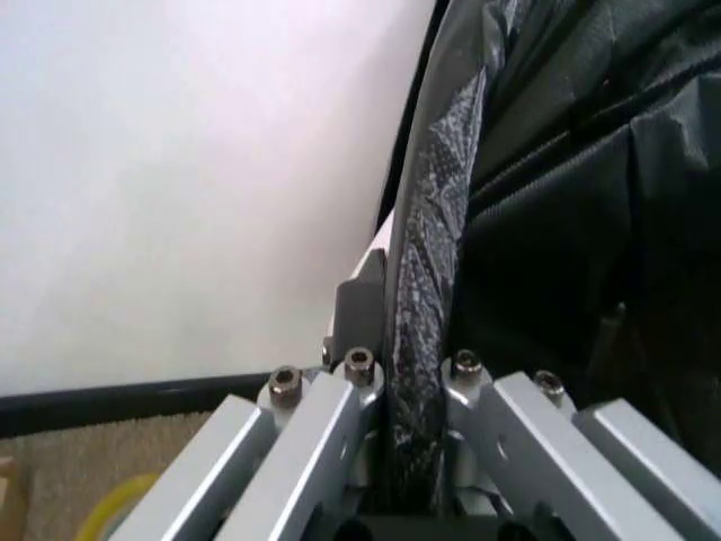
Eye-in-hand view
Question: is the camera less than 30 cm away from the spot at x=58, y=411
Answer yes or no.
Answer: no

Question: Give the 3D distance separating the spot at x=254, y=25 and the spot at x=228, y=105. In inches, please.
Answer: 2.0

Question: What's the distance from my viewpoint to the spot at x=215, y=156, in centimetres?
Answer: 30.6

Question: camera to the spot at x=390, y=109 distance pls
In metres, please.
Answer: 0.332

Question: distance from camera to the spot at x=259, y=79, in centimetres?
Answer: 28.3

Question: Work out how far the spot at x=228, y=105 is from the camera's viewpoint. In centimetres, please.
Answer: 28.7

